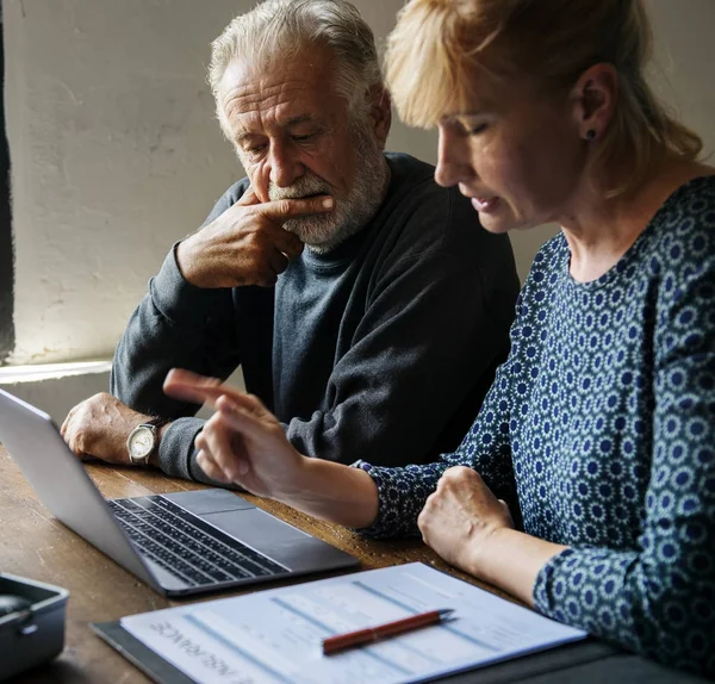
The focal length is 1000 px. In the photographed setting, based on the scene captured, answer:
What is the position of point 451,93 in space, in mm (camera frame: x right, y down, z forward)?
(100, -266, 1071)

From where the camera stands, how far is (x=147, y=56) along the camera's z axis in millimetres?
2467

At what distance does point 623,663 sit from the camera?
0.87 meters

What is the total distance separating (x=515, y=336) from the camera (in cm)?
132

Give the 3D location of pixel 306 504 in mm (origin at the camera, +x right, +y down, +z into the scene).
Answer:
(-64, 205, 1265)

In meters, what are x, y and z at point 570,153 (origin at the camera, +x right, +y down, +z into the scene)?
(0.23, -0.21, 1.10)

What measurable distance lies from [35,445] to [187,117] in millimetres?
1567

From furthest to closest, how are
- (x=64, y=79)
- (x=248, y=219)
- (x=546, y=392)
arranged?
(x=64, y=79) > (x=248, y=219) > (x=546, y=392)

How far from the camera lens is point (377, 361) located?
155 centimetres

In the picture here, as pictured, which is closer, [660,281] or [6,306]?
[660,281]

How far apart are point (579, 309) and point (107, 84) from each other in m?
1.63

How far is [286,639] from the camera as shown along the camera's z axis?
0.88 metres

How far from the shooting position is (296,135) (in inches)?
68.4

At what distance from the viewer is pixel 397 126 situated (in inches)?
116

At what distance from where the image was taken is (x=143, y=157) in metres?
2.51

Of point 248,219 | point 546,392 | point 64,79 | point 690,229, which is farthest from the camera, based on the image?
point 64,79

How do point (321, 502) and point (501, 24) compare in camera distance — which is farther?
point (321, 502)

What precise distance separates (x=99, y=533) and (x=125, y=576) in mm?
68

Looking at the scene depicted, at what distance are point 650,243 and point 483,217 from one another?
0.67ft

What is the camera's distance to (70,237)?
244 cm

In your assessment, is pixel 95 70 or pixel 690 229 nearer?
pixel 690 229

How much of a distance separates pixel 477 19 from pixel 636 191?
26 cm

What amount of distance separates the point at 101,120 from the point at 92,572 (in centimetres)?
160
